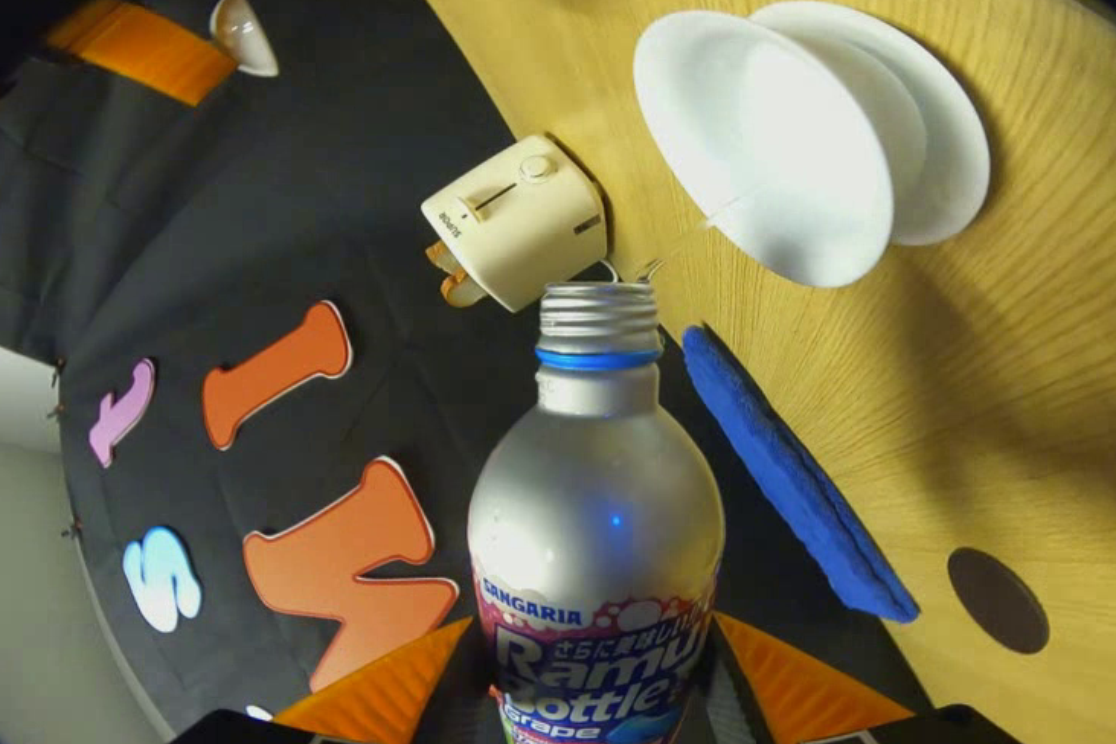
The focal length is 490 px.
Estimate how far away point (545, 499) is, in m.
0.093
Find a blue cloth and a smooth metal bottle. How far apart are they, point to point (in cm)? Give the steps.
Blue cloth: pixel (798, 487), depth ~ 36.5 cm
Smooth metal bottle: pixel (593, 509), depth ~ 9.1 cm
Difference across the image ~ 17.5 cm
Depth difference = 36.5 - 9.1 = 27.4 cm
Straight-line distance = sqrt(difference across the image**2 + depth difference**2) = sqrt(17.5**2 + 27.4**2) = 32.5 cm
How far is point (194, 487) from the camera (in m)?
0.546
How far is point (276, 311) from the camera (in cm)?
55.8
